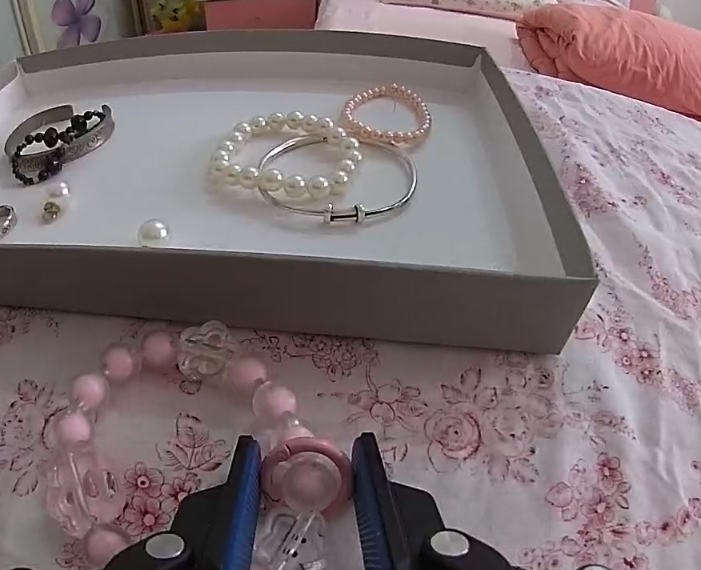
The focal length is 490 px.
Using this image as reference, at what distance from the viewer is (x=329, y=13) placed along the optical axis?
1402mm

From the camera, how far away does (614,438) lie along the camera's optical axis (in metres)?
0.132

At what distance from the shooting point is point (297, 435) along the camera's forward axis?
0.120 meters

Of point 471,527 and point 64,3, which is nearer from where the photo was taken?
point 471,527

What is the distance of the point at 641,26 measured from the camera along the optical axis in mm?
917

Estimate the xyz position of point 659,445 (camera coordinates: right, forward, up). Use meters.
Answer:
(0.101, 0.130, -0.048)

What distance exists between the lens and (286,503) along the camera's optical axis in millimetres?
107

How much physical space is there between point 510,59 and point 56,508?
54.77 inches

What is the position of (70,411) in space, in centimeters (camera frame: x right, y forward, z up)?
(-8.2, 12.4, -3.6)

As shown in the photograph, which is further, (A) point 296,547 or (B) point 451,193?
(B) point 451,193

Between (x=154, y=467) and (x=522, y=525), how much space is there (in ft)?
0.328

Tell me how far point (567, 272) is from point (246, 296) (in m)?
0.100

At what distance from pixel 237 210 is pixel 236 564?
148 millimetres

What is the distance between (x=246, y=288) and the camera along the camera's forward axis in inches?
5.33

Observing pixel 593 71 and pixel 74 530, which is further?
pixel 593 71

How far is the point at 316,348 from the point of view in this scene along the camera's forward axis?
0.150 m

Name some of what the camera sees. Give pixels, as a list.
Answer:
- pink bead bracelet [149,361]

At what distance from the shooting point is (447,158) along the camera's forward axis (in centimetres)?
22.9
